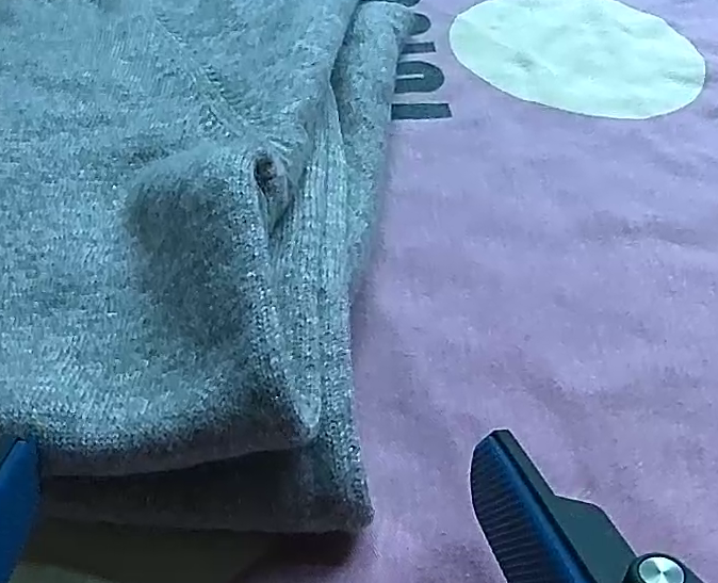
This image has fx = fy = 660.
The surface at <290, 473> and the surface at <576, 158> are 16.0 centimeters apart.
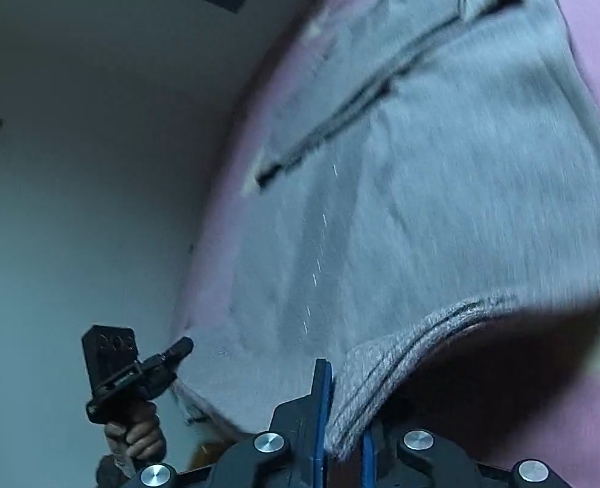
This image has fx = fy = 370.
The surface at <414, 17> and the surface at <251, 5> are 76.5 centimeters apart.
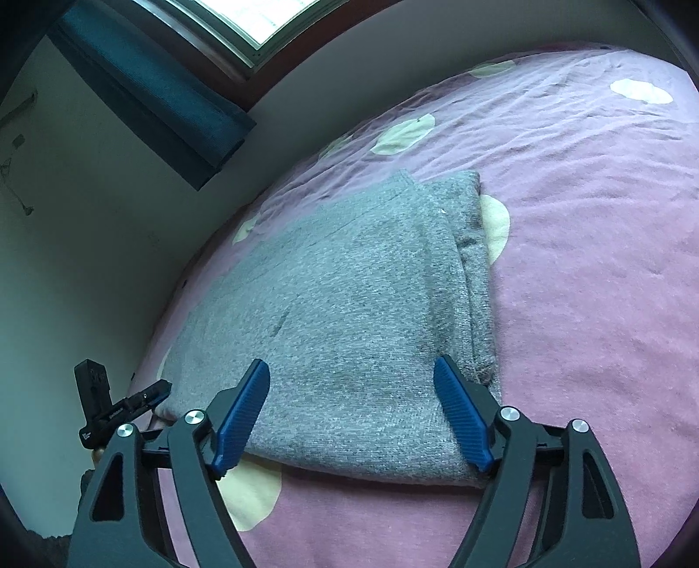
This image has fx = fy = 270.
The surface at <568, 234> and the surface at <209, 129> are 76.5 centimeters apart.
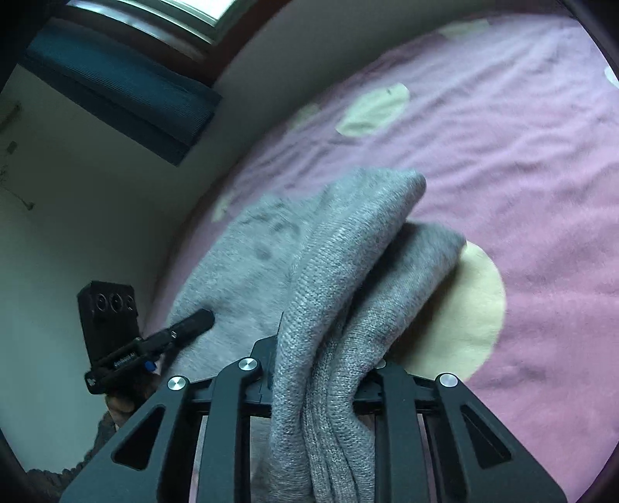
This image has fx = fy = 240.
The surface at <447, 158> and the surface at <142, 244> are 122.0 centimeters apart.
